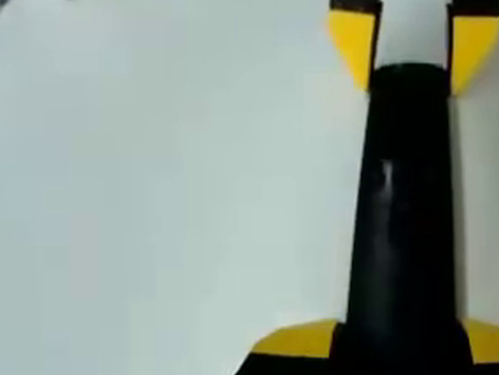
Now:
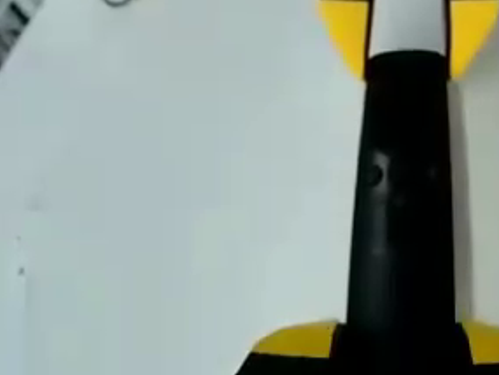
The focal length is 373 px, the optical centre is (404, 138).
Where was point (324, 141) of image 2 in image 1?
[134, 113]
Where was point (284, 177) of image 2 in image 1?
[104, 136]
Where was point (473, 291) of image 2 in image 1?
[168, 235]
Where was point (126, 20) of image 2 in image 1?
[72, 10]
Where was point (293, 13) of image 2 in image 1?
[163, 18]
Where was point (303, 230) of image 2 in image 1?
[99, 173]
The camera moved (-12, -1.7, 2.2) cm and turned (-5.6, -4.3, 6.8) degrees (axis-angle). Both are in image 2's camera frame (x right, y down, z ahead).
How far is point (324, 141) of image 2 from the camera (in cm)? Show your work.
In image 1: (134, 113)
Lens distortion: too large to triangulate
Estimated depth: about 18.1 cm
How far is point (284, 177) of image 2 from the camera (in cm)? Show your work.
In image 1: (104, 136)
Lens distortion: too large to triangulate
Estimated depth: about 17.4 cm
